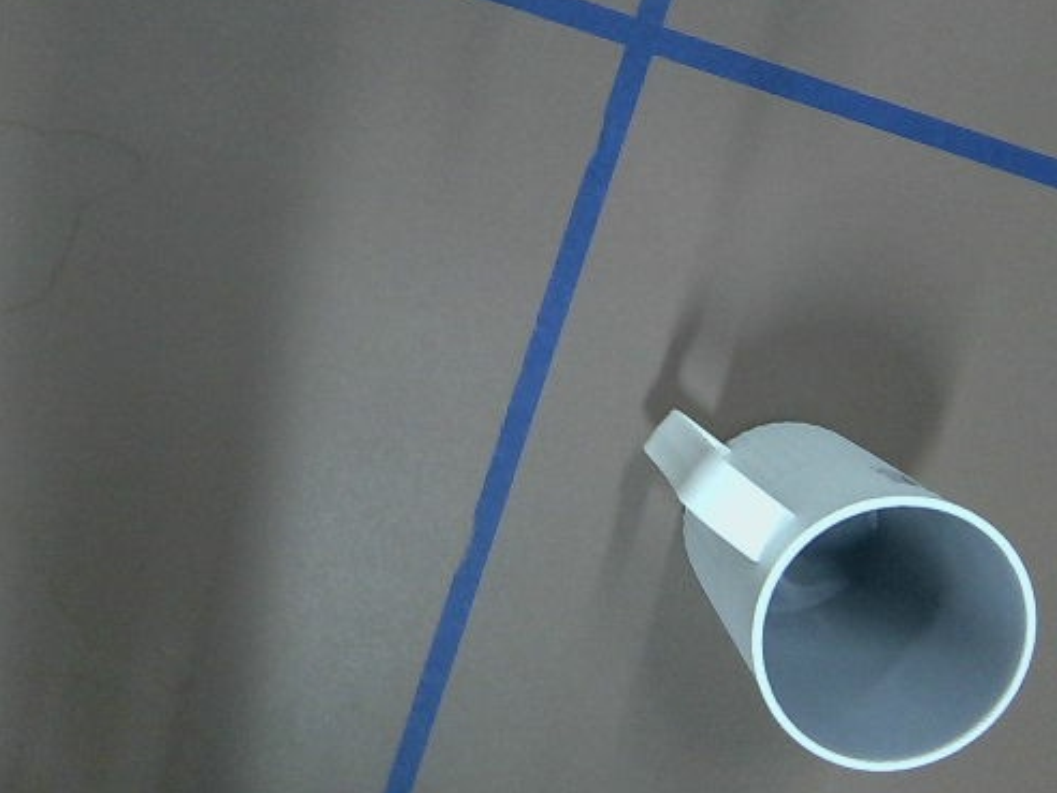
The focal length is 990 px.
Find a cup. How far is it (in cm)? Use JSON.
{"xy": [875, 604], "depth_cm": 35.8}
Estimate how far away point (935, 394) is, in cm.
37.3
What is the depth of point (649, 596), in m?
0.378
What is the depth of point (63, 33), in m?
0.334
